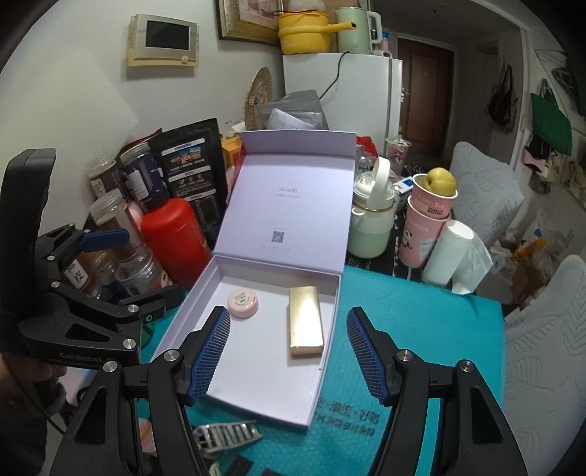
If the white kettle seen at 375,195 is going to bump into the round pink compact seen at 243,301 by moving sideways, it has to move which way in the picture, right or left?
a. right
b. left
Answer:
b
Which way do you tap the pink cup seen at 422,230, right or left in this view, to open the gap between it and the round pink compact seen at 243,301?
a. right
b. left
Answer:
a
